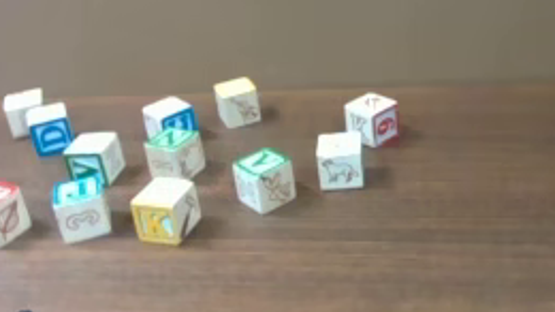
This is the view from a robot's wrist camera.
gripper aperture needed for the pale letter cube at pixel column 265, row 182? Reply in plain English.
The real-world width of the pale letter cube at pixel column 265, row 182 is close to 41 mm.
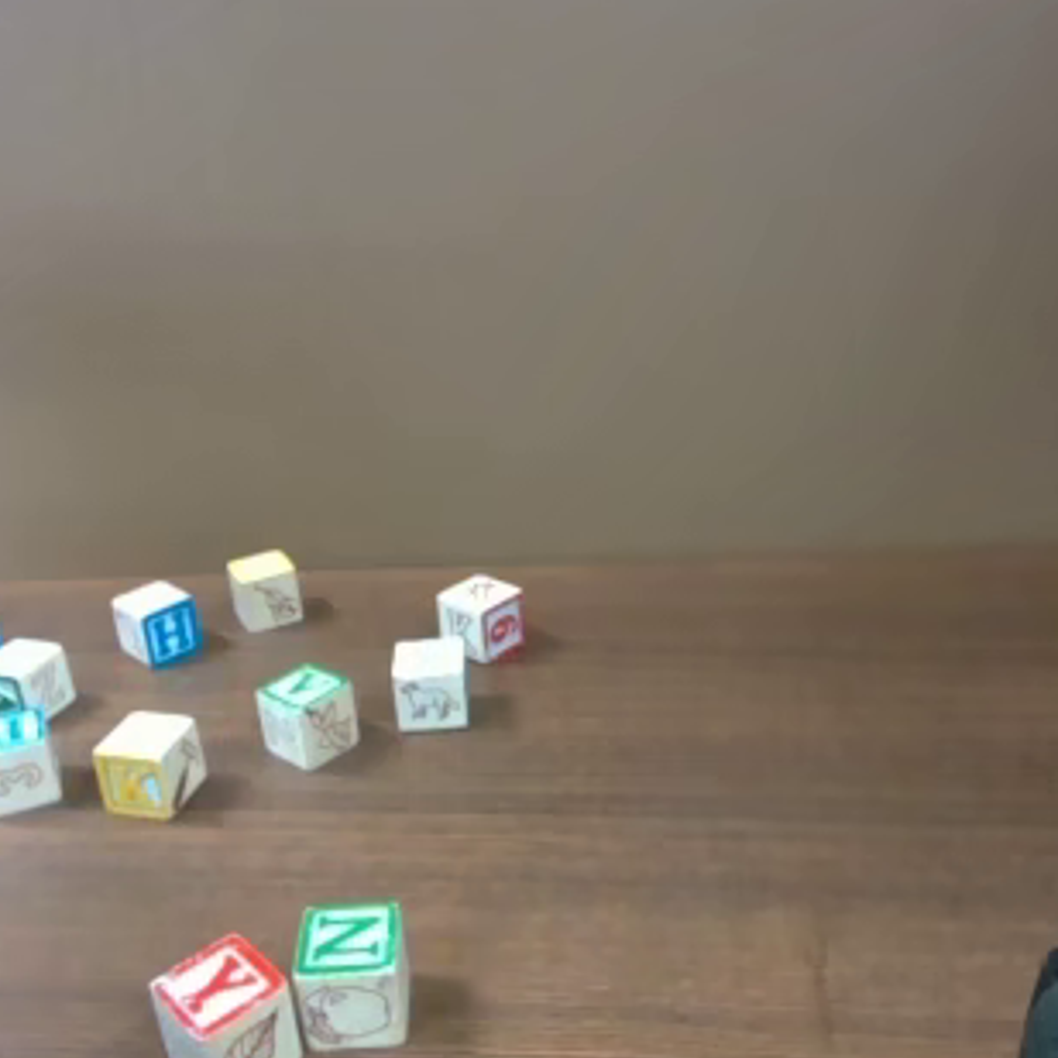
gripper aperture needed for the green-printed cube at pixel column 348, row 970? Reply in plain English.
The real-world width of the green-printed cube at pixel column 348, row 970 is close to 33 mm.
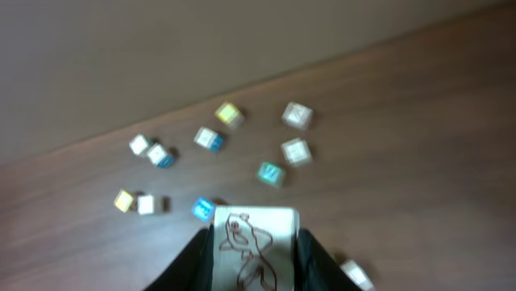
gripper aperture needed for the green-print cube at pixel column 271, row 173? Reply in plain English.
The real-world width of the green-print cube at pixel column 271, row 173 is close to 38 mm.
